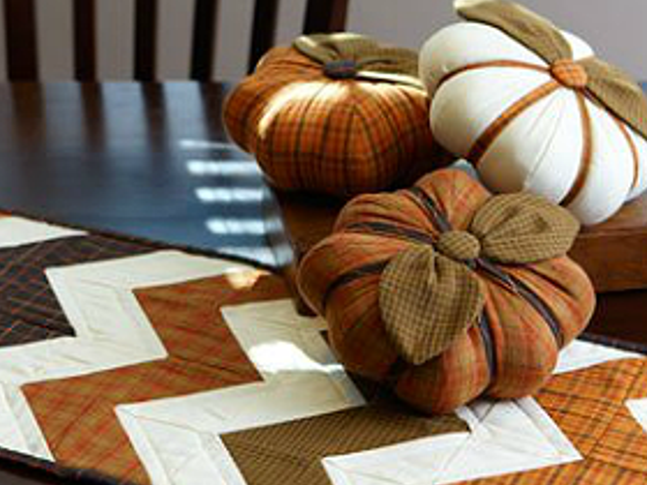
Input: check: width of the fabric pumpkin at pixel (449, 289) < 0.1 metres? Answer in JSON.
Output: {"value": false}
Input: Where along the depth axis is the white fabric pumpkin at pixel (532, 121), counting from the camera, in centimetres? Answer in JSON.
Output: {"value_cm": 145}
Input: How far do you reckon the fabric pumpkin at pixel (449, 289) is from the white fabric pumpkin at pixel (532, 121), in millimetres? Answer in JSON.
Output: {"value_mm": 176}
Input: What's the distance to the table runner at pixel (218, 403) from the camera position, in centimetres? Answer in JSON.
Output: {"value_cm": 139}
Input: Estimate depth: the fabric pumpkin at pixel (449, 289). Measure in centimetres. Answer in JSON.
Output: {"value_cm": 133}
